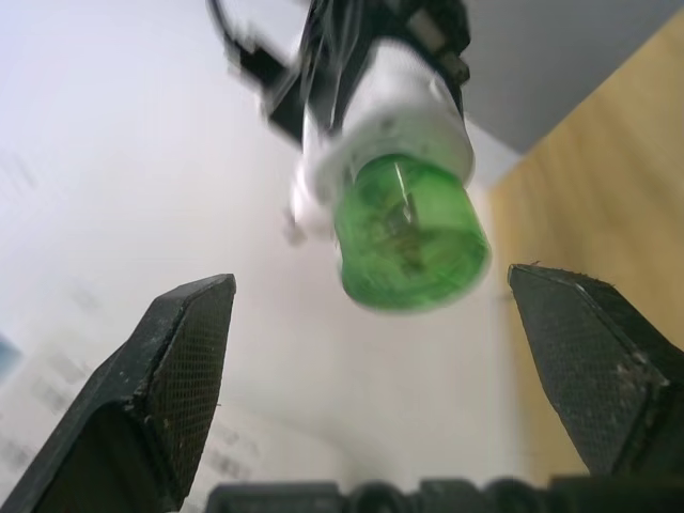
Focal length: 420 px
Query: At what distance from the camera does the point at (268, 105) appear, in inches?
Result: 7.2 inches from the camera.
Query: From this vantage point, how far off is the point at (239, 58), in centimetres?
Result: 17.1 centimetres or so.
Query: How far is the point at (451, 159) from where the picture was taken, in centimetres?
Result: Its depth is about 12.6 centimetres.
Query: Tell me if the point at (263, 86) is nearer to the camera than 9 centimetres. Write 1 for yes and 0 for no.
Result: 0
